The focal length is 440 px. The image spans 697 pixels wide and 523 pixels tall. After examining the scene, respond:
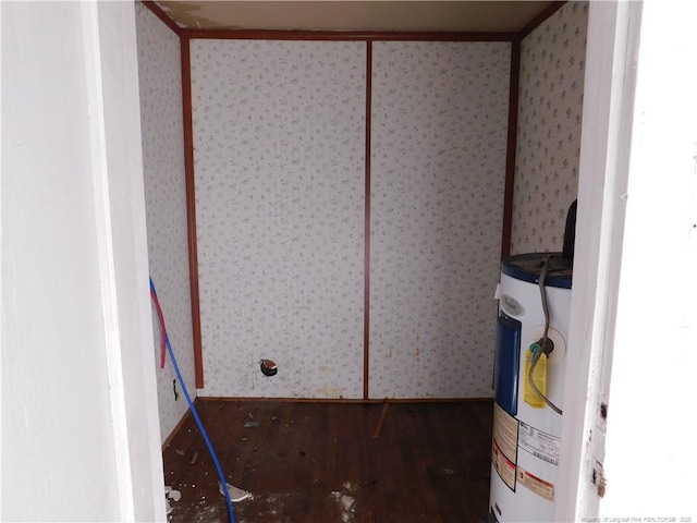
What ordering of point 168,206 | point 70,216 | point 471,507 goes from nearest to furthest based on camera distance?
point 70,216 < point 471,507 < point 168,206

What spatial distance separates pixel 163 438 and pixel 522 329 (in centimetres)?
195

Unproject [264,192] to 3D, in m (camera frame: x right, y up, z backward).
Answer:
(-0.51, 0.42, -2.65)

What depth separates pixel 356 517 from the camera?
5.95 ft

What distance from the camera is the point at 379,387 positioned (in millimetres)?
2816

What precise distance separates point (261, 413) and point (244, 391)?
0.74ft

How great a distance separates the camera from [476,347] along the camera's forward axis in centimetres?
280

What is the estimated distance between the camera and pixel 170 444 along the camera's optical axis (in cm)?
232

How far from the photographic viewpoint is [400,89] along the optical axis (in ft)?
8.42

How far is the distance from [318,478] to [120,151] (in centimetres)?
187

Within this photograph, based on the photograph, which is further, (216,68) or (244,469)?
(216,68)

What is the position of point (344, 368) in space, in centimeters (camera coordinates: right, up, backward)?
(-2, -68, -280)

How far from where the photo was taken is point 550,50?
217cm

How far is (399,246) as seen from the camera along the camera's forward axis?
2.69 metres

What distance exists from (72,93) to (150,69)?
1838 millimetres

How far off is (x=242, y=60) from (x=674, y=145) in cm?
247

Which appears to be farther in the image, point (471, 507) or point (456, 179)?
point (456, 179)

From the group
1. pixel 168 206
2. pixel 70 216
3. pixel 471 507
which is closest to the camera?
pixel 70 216

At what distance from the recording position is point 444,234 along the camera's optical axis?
8.81ft

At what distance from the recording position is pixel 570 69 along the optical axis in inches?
78.2

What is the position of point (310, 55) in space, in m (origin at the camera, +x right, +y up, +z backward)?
(-0.22, 1.20, -2.54)

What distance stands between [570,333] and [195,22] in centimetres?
250

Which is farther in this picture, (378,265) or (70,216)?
(378,265)
